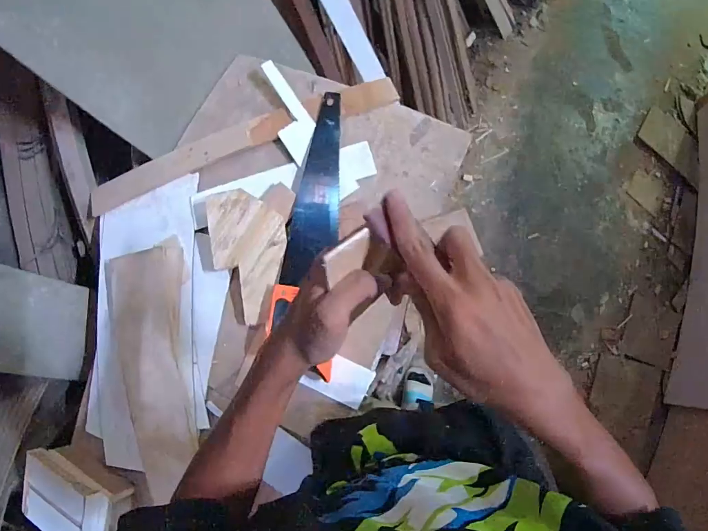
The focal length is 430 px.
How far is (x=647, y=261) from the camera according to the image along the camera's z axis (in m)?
1.312

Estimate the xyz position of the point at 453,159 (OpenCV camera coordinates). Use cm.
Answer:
(18.1, -19.4, 74.4)

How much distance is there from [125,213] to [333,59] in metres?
0.783

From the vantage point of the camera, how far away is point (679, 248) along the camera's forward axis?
128.7 centimetres

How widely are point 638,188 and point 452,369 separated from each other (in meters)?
1.561

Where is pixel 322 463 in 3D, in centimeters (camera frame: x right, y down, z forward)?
(-4.9, 28.9, 57.2)

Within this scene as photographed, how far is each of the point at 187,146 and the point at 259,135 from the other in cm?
15.1

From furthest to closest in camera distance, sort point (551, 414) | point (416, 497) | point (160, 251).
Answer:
point (160, 251) > point (416, 497) > point (551, 414)

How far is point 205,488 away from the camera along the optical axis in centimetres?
33.4

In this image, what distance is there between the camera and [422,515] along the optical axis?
282 mm

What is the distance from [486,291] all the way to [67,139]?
0.844m

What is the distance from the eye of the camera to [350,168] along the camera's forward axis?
75.3 cm

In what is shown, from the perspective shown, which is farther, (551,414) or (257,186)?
(257,186)

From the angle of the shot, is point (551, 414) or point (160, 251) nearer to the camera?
point (551, 414)

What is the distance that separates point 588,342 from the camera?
1.337 metres

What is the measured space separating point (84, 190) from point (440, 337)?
818 mm

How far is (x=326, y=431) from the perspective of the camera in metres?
0.608

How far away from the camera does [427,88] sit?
1321mm

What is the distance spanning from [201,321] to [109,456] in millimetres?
329

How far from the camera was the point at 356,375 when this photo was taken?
678 mm

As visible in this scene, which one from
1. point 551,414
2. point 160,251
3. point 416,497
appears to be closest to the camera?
point 551,414

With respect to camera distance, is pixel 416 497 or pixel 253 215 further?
pixel 253 215

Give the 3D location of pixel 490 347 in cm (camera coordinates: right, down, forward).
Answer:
(8.6, 5.2, 25.6)
